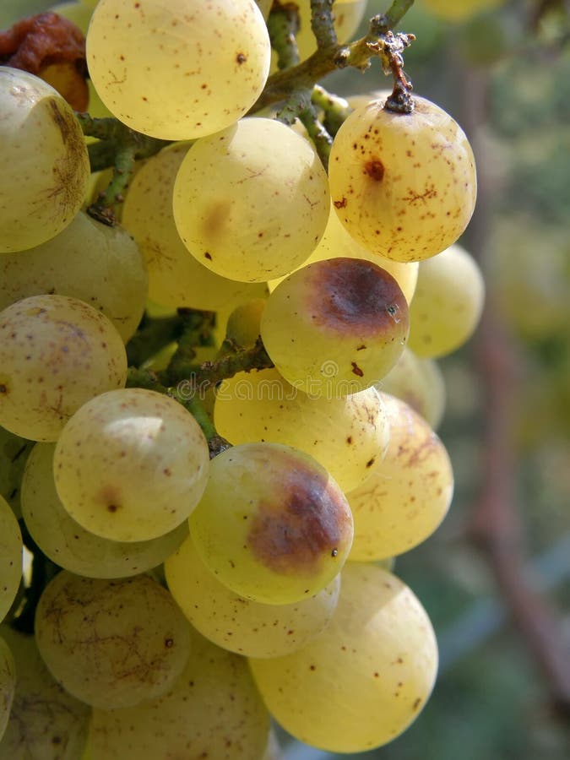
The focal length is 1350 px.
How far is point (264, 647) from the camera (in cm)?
11.6
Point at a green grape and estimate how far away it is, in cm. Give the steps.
Pixel: (355, 667)
Endpoints: (296, 738), (415, 596)
Size in the image = √((415 − 296)² + (738 − 596)²) = 185 px
Actual size ≈ 1.7 cm
Distance = focal length × actual size / size in the image = 1350 × 1.7 / 185 = 12.4 cm
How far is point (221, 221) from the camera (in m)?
0.107
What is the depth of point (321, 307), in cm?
10.7
